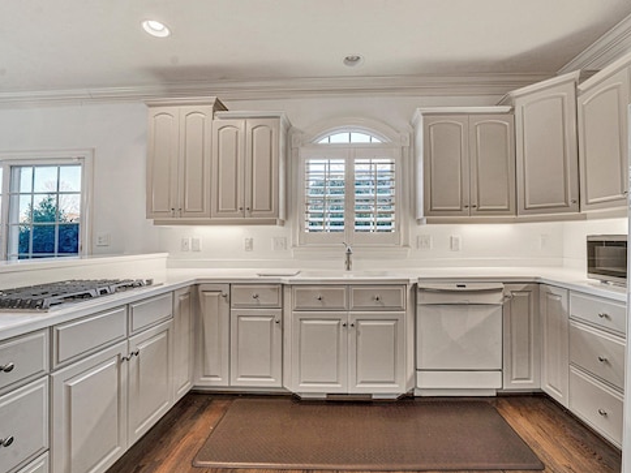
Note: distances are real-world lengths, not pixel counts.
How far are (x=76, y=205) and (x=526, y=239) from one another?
416cm

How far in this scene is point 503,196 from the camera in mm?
2752

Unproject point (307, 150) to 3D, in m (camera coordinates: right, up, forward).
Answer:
(-0.06, 0.77, 3.24)

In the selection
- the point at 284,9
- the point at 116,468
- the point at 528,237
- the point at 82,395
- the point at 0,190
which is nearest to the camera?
the point at 82,395

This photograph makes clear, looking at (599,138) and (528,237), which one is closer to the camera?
(599,138)

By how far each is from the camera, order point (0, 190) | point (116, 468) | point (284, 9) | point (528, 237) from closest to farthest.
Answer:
point (116, 468) → point (284, 9) → point (528, 237) → point (0, 190)

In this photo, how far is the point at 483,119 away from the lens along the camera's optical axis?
110 inches

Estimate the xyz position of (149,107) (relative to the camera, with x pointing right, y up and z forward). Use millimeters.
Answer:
(-1358, 1066, 3090)

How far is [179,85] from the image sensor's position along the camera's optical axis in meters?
3.37

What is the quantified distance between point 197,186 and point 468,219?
2.22 meters

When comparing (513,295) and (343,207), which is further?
(343,207)

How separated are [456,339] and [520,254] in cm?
115

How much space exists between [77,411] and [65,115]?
10.1 ft

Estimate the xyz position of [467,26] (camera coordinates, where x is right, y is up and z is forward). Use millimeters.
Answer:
(1037, 1423, 2363)

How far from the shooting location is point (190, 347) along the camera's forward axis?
2.62 m

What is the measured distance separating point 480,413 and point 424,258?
1283 mm

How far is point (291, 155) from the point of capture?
3.27 meters

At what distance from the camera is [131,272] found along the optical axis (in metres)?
2.76

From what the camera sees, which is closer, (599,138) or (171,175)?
(599,138)

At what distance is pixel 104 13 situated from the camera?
2.38 metres

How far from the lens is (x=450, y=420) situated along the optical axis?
2240mm

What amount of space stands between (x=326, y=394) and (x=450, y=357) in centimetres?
92

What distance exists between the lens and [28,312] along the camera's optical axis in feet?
4.83
